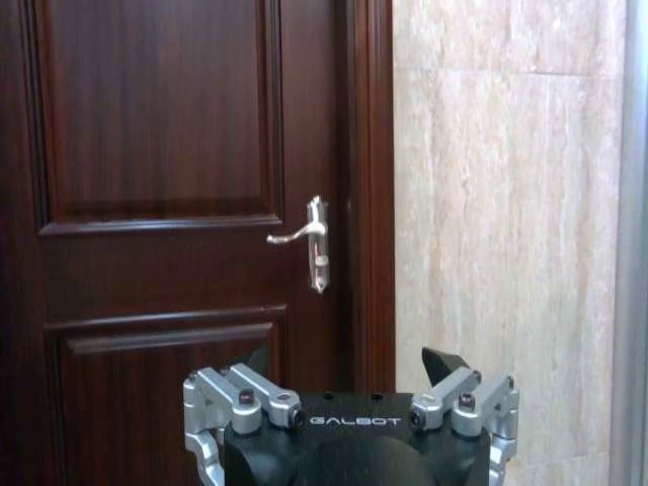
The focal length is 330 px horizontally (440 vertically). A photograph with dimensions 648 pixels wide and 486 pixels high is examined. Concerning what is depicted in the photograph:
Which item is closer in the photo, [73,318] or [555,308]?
[73,318]

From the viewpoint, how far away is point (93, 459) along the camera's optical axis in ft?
2.04

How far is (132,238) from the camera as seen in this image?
0.61 meters

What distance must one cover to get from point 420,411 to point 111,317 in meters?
0.66

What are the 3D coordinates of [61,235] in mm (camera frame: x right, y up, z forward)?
(-487, 10, 591)

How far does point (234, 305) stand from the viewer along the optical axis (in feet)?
2.13

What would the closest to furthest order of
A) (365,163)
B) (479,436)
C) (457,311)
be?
1. (479,436)
2. (365,163)
3. (457,311)

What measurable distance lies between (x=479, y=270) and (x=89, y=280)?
72.6 cm

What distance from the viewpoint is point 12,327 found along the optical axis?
0.59 meters

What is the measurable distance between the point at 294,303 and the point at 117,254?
33.6cm

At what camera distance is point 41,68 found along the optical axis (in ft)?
1.88

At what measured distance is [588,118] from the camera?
25.47 inches

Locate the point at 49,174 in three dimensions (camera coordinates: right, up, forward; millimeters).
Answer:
(-501, 91, 583)

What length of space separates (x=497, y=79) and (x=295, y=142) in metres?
0.39

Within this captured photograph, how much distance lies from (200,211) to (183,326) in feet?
0.56

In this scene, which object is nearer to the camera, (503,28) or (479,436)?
(479,436)

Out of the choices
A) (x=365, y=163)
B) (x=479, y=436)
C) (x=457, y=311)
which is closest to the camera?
(x=479, y=436)

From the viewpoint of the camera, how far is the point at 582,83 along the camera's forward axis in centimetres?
64.2

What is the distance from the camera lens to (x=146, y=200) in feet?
2.01

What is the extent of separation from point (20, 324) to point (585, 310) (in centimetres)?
107.3

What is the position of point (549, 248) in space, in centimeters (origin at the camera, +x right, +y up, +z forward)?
(42.8, -0.8, 64.5)

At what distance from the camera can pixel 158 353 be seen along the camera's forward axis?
63.1 cm
